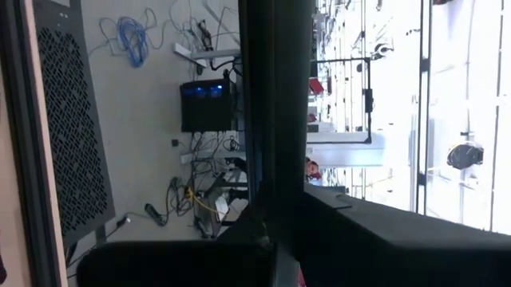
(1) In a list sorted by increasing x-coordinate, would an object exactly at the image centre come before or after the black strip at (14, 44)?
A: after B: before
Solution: A
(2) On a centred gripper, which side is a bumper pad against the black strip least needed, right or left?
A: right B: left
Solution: A
